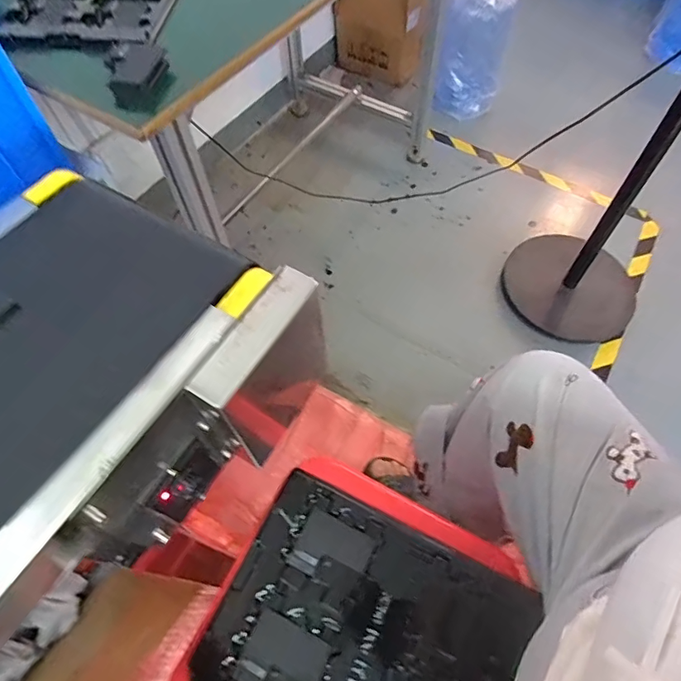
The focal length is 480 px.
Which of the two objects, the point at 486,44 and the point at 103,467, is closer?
the point at 103,467

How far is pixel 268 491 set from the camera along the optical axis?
3.549ft

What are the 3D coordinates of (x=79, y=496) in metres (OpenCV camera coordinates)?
(-0.161, 0.094, 0.316)

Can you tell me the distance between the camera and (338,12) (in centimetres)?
157.0

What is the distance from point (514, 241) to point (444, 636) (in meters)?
1.121

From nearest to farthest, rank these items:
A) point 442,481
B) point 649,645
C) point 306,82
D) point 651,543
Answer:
point 649,645, point 651,543, point 442,481, point 306,82

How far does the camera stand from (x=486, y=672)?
48.5cm

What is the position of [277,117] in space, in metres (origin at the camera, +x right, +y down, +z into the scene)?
(-0.233, -0.841, 1.741)

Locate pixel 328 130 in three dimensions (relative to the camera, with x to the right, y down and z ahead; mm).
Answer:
(-38, -729, 1603)

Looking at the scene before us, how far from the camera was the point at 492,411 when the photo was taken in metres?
0.601

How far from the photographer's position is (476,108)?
1634 millimetres

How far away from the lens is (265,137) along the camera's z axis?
160.5 cm

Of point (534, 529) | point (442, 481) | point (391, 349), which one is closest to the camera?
point (534, 529)

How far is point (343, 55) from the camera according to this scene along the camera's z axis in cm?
175.7

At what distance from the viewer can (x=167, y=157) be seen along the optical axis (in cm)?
66.1

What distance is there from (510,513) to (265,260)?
99.0 centimetres

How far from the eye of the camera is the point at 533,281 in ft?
4.164

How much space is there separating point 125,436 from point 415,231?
1276 millimetres

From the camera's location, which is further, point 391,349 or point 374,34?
point 374,34

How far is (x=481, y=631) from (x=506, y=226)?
3.884ft

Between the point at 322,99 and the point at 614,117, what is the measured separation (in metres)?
0.948

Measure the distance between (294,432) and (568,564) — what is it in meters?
0.696

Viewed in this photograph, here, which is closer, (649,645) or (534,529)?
(649,645)
